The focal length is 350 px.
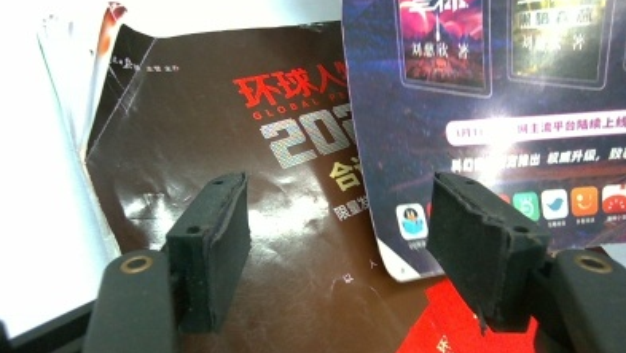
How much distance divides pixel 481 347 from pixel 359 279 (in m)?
0.055

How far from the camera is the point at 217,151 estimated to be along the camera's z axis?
0.450 ft

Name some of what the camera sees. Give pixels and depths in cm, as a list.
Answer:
- brown cover [214,140]: 13.9 cm
- purple magazine [515,100]: 14.8 cm

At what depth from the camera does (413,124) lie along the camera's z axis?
0.151 m

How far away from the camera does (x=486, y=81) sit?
149 millimetres

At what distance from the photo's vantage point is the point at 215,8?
18.9cm

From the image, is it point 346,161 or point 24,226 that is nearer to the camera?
point 24,226

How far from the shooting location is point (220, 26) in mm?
183

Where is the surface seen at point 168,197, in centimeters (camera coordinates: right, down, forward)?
(-5.1, 0.7, 12.0)

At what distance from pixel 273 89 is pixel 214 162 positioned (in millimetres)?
51

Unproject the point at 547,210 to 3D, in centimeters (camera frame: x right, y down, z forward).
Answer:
(10.1, 1.5, 14.9)

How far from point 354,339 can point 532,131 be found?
0.115 m

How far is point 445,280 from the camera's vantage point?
14.4 cm

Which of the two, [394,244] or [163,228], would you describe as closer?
[163,228]

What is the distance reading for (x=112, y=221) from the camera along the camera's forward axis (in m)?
0.107

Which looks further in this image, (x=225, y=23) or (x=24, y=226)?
(x=225, y=23)

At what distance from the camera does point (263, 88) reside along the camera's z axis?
16.3 centimetres

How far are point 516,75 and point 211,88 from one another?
13.3 cm
